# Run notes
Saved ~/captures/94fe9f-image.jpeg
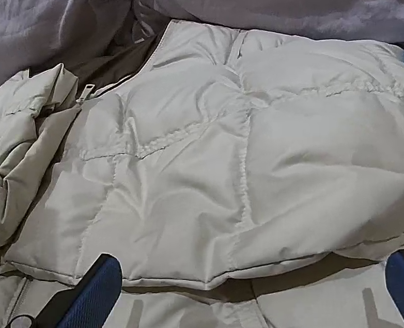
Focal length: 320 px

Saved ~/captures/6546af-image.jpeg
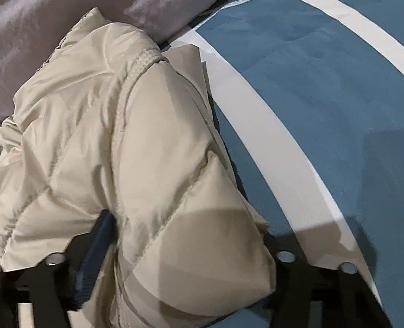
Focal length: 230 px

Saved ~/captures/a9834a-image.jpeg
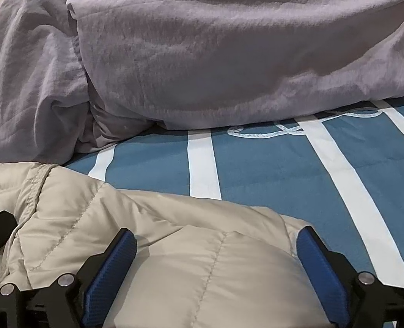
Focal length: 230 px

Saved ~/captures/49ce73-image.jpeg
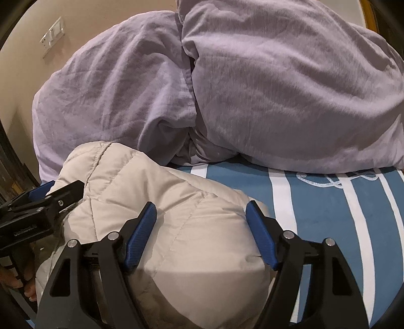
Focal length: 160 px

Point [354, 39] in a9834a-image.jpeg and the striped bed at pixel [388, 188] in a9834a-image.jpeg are 0.172 metres apart.
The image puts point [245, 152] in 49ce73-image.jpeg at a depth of 0.223 metres.
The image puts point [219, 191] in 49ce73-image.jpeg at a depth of 0.139 metres.
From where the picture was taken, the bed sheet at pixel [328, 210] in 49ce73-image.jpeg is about 0.157 metres away.
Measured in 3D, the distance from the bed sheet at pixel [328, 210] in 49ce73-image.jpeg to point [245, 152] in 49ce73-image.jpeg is 0.155 metres.
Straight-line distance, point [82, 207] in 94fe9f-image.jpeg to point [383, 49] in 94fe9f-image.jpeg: 0.226 metres.
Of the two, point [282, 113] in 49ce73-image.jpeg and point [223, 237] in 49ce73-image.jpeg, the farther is point [282, 113] in 49ce73-image.jpeg.
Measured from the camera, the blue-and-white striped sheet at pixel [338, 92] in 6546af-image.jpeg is 0.124 metres away.
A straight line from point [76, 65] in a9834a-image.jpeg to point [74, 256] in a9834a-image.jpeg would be 0.247 metres long.
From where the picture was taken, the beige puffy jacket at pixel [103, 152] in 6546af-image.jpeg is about 0.104 metres away.
